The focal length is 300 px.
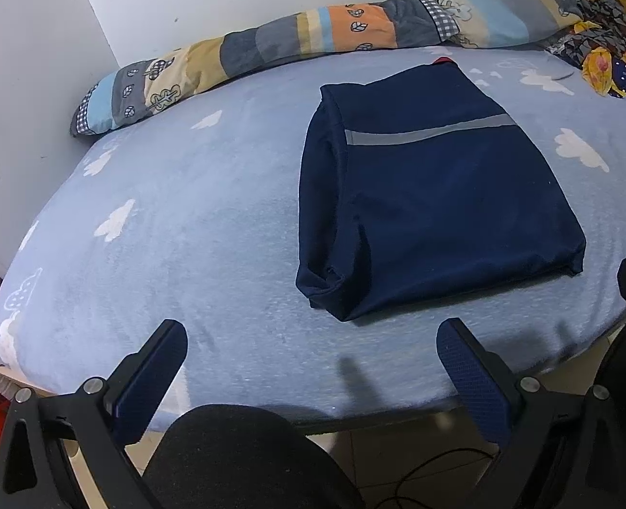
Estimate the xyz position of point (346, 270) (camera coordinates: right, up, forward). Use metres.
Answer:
(0.020, -0.010, 0.177)

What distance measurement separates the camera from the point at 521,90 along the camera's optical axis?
0.367 m

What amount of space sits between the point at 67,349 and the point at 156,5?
1.266 m

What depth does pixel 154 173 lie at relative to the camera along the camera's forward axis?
1.443ft

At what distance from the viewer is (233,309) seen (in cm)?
23.4

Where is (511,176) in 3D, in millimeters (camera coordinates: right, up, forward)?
(175, 66, 213)

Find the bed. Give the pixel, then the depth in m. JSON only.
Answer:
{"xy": [182, 228], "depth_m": 0.317}

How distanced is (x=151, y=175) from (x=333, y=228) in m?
0.383

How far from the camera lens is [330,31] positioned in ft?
1.886

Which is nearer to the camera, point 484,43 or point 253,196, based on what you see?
point 253,196

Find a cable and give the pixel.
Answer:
[397, 496]

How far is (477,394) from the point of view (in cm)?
7.0

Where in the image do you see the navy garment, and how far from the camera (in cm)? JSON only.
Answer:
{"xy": [432, 204], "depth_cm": 21.3}

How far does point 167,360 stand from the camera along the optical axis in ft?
0.291

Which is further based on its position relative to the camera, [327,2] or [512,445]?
[327,2]

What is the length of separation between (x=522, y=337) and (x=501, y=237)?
0.075 m

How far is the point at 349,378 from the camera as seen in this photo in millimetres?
182

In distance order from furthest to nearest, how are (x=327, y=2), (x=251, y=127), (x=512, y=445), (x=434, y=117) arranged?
(x=327, y=2)
(x=251, y=127)
(x=434, y=117)
(x=512, y=445)

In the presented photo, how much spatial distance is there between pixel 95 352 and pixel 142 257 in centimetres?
12.3

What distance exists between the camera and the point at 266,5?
846 millimetres
